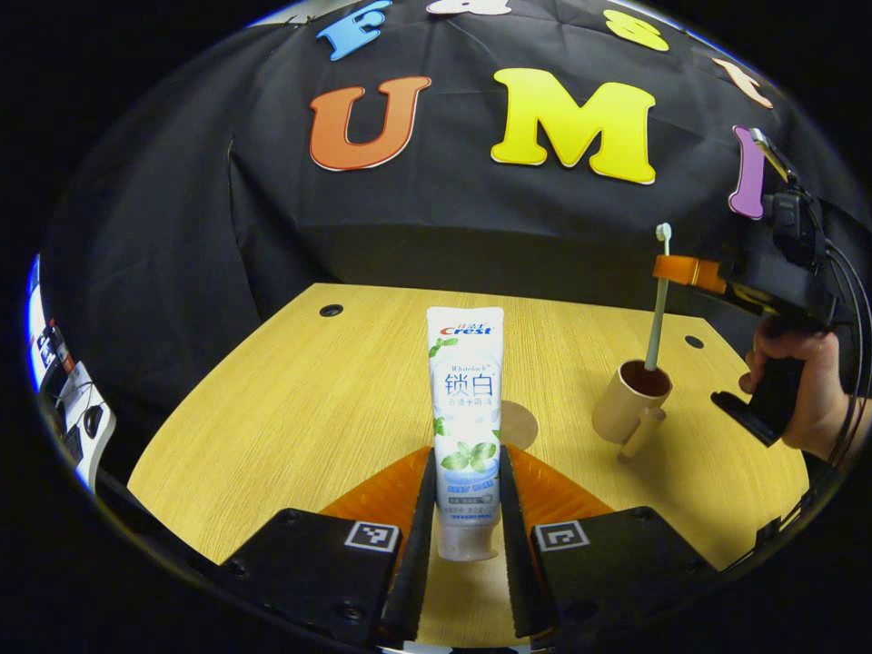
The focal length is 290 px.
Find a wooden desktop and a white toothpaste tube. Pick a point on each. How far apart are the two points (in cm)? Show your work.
Wooden desktop: pixel (302, 409), depth ≈ 30.4 cm
White toothpaste tube: pixel (467, 391), depth ≈ 12.1 cm
Difference across the image ≈ 23.0 cm
Depth difference = 30.4 - 12.1 = 18.3 cm
Total distance = sqrt(difference across the image^2 + depth difference^2) = sqrt(23.0^2 + 18.3^2) = 29.4 cm
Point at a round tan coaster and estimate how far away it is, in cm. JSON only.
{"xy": [522, 423], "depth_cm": 31.8}
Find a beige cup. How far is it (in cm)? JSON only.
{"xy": [630, 401], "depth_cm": 25.8}
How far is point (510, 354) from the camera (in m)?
0.440
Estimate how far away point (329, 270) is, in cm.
63.3
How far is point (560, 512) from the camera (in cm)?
7.7
